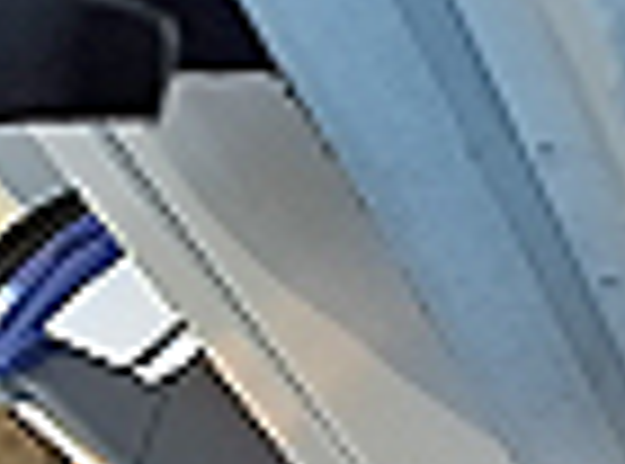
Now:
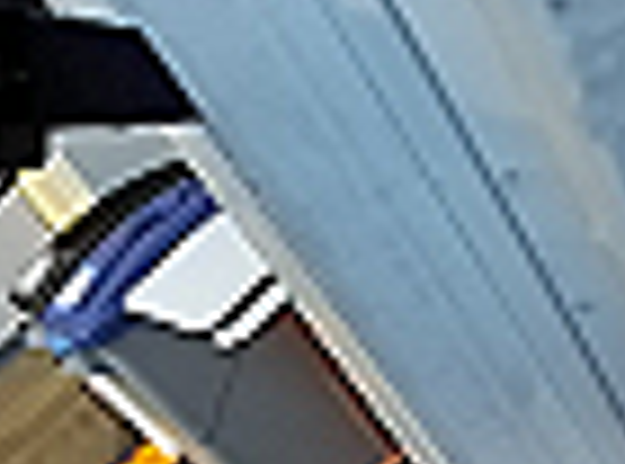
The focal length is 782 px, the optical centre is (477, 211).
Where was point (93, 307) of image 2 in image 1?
[12, 334]
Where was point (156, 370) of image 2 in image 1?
[79, 399]
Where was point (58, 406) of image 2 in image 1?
out of view
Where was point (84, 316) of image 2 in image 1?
[3, 343]
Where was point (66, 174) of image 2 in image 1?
out of view
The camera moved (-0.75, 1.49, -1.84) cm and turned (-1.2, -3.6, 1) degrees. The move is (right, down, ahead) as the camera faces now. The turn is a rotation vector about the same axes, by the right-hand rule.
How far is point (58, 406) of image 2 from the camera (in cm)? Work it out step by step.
Same point in image 1: out of view, so can't triangulate
Depth by eye ≈ 249.9 cm
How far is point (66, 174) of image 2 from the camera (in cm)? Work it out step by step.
Same point in image 1: out of view, so can't triangulate
Depth by eye ≈ 167.2 cm
